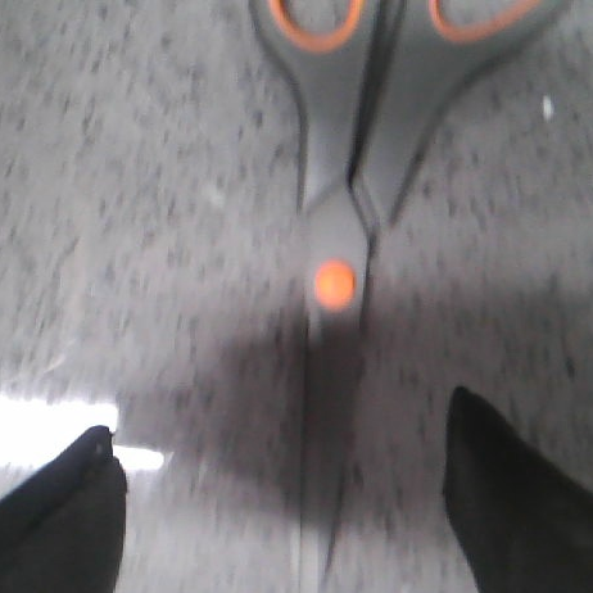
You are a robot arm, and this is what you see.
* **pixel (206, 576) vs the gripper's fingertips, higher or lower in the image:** Lower
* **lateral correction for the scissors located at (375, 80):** Right
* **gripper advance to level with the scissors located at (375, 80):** 68 millimeters
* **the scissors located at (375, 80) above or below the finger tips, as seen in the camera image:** Above
